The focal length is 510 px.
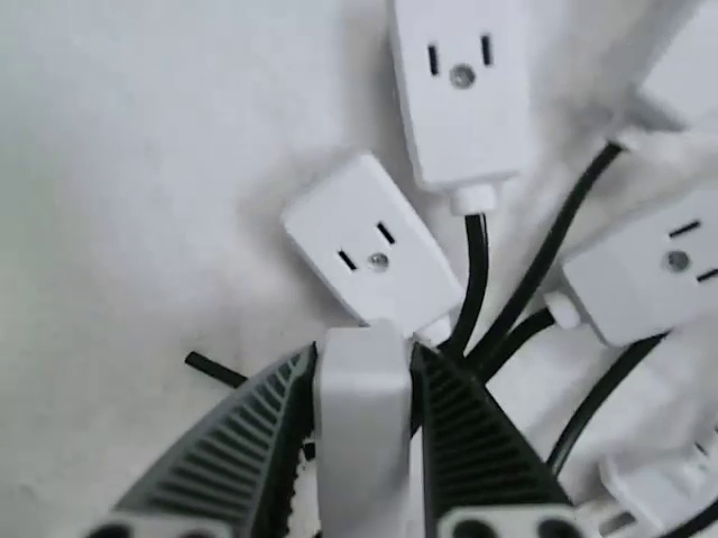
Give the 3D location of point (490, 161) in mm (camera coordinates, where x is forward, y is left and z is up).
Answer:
(122, -31, 26)

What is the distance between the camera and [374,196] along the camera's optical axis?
12.7 cm

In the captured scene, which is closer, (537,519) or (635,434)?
(537,519)

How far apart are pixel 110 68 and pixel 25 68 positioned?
0.026 meters

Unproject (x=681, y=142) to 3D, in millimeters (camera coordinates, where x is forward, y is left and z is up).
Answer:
(137, -87, 34)

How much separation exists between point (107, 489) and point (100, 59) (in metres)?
0.142

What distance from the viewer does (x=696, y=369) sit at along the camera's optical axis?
0.152 metres

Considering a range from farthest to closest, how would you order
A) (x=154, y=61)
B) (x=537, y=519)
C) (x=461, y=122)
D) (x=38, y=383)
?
(x=38, y=383) → (x=154, y=61) → (x=461, y=122) → (x=537, y=519)

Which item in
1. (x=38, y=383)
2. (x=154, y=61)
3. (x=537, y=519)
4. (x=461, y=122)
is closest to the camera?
(x=537, y=519)

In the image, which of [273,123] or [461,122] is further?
[273,123]

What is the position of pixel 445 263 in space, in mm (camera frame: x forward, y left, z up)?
(132, -22, 2)

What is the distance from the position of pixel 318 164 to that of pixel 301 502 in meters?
0.114

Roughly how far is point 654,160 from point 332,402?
108 millimetres

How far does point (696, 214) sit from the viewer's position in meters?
0.123

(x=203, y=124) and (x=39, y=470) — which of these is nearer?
(x=203, y=124)

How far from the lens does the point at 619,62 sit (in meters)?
0.134

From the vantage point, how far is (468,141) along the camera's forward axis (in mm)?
120

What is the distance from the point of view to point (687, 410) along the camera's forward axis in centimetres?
15.5

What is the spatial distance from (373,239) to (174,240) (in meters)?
0.065

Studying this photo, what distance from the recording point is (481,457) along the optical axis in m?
0.090

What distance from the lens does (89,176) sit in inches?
6.02

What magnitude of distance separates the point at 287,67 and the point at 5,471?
0.173 m

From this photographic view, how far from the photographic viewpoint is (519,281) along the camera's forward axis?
15.0cm
